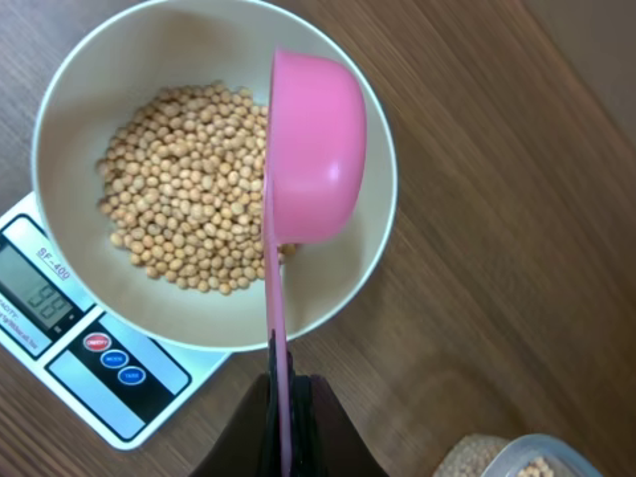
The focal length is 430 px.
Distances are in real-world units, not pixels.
The vector from point <312, 251> to point <65, 131> has a length of 144 millimeters.
Looking through the camera, point <151, 236> is about 229 millimeters away.
Of point <105, 398> and point <65, 131>, the shallower in depth is point <65, 131>.
Point <456, 100> sits deeper in the scene than point <237, 52>, by 131 millimeters.
The distance between the lens and point <441, 310> is 344 millimeters.
